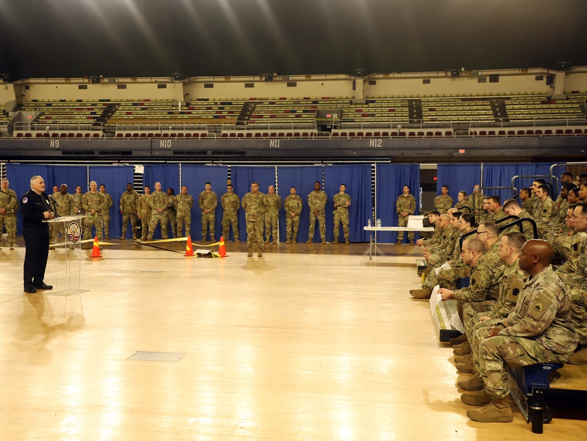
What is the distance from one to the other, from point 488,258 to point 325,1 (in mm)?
19799

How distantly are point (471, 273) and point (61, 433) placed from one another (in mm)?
3524

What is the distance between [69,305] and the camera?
671cm

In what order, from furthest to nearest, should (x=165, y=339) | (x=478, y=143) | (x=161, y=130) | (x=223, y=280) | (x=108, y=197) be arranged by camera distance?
(x=161, y=130), (x=478, y=143), (x=108, y=197), (x=223, y=280), (x=165, y=339)

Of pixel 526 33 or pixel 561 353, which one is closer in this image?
pixel 561 353

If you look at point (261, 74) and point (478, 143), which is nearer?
point (478, 143)

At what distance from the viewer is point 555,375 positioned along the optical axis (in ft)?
11.1

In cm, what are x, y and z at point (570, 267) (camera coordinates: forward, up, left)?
(479, -44, -258)

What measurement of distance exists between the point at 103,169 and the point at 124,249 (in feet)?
12.4

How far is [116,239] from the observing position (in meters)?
15.1

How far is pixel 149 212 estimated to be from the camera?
1461 cm

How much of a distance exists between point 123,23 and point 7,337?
21014mm

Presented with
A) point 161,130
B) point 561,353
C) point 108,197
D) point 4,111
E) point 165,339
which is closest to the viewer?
point 561,353

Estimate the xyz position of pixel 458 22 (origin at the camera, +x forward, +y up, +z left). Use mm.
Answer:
(21645, 8330, -6937)

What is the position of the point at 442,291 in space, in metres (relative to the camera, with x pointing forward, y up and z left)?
(4.54, -0.63, -1.32)

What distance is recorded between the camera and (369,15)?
22.0m

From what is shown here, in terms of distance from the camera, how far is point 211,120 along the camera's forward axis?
2200 cm

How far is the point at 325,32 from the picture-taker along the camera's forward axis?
22595 mm

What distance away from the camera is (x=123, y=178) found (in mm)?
15434

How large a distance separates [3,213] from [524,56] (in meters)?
20.8

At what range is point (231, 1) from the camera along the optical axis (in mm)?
22077

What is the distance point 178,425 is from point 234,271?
244 inches

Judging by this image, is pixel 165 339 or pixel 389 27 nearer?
pixel 165 339
